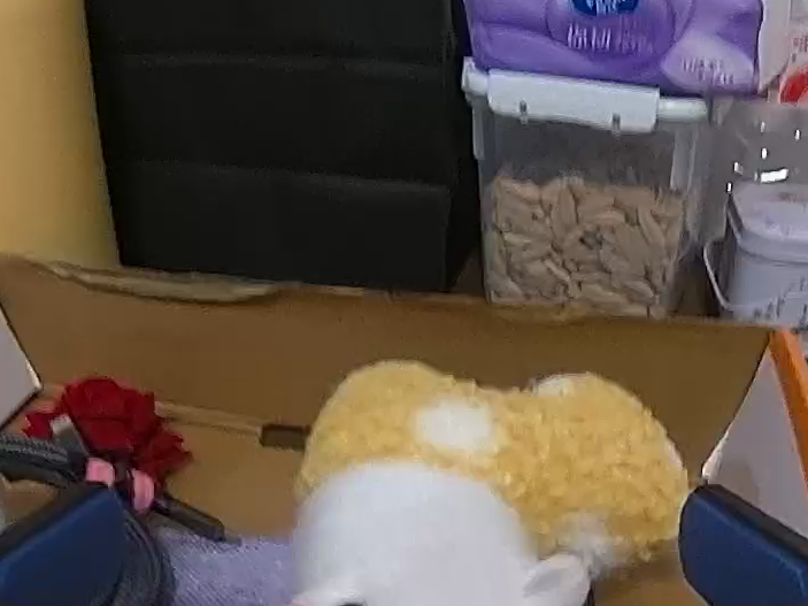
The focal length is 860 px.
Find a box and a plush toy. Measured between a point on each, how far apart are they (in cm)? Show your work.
Box: at (590, 171), depth ~ 37.8 cm
Plush toy: at (462, 514), depth ~ 17.0 cm
Gap across the image ~ 12.2 cm
Depth gap = 37.8 - 17.0 = 20.8 cm
Total distance = sqrt(gap across the image**2 + depth gap**2) = sqrt(12.2**2 + 20.8**2) = 24.1 cm
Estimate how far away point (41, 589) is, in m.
0.099
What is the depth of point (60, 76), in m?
0.365
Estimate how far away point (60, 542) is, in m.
0.105
